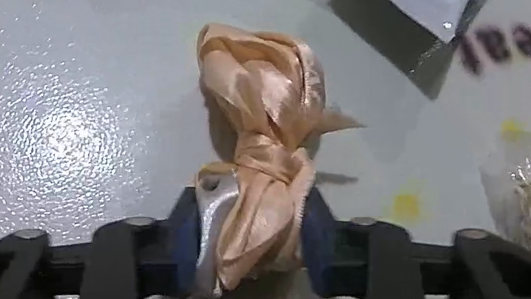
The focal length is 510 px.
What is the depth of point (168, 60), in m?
0.201
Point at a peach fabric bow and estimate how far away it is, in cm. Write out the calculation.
Position in the image: (262, 78)
Edge pixels: (277, 33), (278, 269)
Size in pixels = √((278 - 277)² + (269 - 33)²) = 236 px
True size ≈ 7.6 cm
Distance = focal length × true size / size in pixels = 510 × 7.6 / 236 = 16.4 cm
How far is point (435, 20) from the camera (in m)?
0.199
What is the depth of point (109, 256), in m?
0.087
